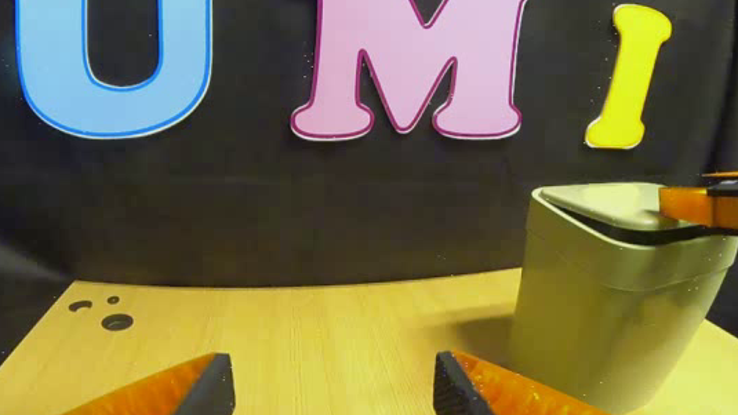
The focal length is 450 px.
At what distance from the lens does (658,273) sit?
33.3 centimetres

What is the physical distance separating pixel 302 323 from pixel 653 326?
0.503 meters

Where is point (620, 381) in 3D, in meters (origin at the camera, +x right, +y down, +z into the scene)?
(0.276, 0.220, 0.392)

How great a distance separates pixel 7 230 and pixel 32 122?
0.234 meters

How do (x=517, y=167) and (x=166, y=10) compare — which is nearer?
(x=166, y=10)

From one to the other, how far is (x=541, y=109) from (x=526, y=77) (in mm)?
68

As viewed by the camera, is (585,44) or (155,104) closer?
(155,104)

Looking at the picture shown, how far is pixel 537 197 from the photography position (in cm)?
48.6

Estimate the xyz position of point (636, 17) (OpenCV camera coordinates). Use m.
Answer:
(0.502, -0.372, 0.628)

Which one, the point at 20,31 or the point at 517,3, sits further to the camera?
the point at 517,3

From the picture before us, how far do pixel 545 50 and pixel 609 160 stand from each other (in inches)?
11.28

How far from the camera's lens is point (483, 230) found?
0.751 metres

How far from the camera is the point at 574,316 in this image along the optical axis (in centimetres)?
40.5

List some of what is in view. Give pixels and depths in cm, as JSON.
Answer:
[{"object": "pale green bin", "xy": [607, 304], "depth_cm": 36.0}]

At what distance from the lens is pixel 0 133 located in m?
0.456

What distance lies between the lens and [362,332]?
657mm

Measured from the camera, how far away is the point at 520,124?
667 mm

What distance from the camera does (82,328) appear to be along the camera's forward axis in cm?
58.2
